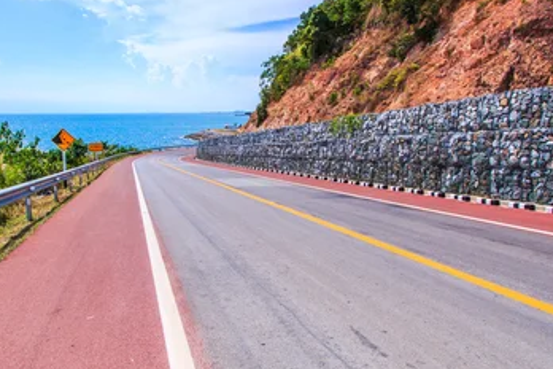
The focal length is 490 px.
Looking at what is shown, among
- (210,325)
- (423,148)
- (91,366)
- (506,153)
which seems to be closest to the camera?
(91,366)

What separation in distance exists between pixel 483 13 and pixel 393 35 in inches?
330

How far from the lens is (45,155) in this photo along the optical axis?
32.9 metres

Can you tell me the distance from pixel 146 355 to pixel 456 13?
24050 millimetres

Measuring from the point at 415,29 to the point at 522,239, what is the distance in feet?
67.2

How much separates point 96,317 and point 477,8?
22084mm

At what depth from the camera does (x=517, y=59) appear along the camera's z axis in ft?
55.9

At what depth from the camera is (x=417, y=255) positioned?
261 inches

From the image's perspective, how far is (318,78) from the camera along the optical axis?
3676 centimetres

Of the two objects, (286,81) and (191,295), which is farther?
(286,81)

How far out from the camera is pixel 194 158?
57.4m

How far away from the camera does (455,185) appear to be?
14374 millimetres

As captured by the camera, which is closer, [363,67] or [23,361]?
[23,361]

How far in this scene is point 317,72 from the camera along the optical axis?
40.4 meters

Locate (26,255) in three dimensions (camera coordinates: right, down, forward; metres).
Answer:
(-3.92, 1.10, 7.75)

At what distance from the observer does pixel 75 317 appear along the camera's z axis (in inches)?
185

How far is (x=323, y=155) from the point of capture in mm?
24020

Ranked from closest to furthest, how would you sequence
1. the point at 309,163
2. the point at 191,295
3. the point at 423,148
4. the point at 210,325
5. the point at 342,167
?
1. the point at 210,325
2. the point at 191,295
3. the point at 423,148
4. the point at 342,167
5. the point at 309,163

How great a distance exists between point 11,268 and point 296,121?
30986mm

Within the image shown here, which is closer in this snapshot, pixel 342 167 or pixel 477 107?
pixel 477 107

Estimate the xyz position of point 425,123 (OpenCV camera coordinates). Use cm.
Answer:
(485, -200, 1613)

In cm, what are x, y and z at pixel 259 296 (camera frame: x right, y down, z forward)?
(-17, 115, 511)

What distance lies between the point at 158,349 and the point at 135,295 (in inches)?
61.4
